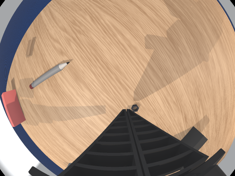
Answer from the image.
The block at pixel [30, 47] lies at a distance from the nut at pixel [136, 109] of about 244 millimetres.
The Euclidean distance from the marker at pixel [48, 74] to the point at [214, 107] measures 366 millimetres.
The marker at pixel [48, 74] sits 115 millimetres from the camera.
The depth of the nut at pixel [136, 109] is 127 millimetres.
From the lens, the block at pixel [30, 47] is about 109 millimetres away.
The straight-line distance between the point at [50, 124] and the point at [41, 101] is 53 millimetres.
The scene depth at the point at [156, 91] is 123 millimetres.
The estimated depth of the point at [191, 102] from the camera is 124 millimetres.
